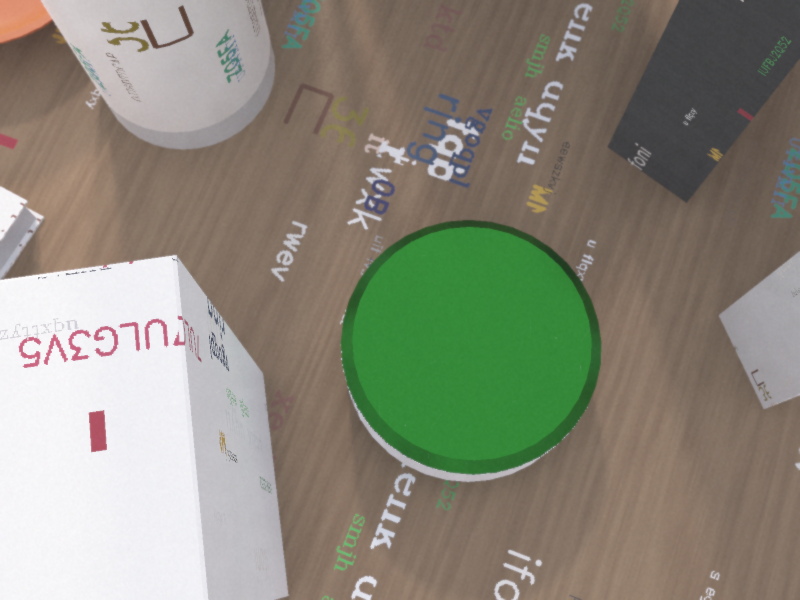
Which is nearer in depth, the surface at (761, 57) or the surface at (241, 235)? Format: JSON
Answer:
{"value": "surface at (761, 57)"}
Determine the distance from the can at (470, 350) to the surface at (241, 235). Use mm. Format: JSON
Answer:
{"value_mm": 102}
What's the distance to the can at (470, 350) from the camera position? Use mm. Format: JSON
Answer:
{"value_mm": 308}
